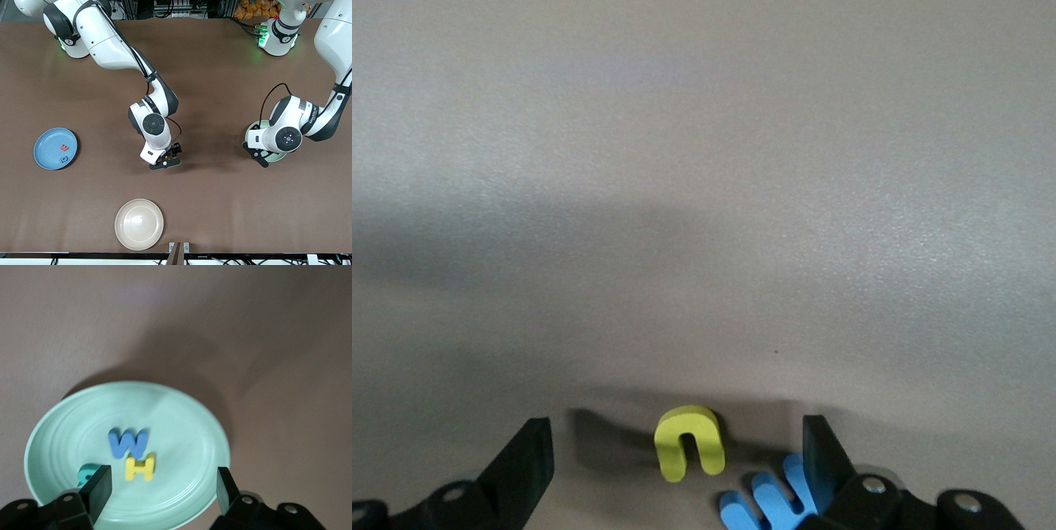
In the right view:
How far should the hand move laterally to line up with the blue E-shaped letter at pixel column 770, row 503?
Right by 3 cm

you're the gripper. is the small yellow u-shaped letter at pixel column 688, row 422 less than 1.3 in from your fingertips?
Yes

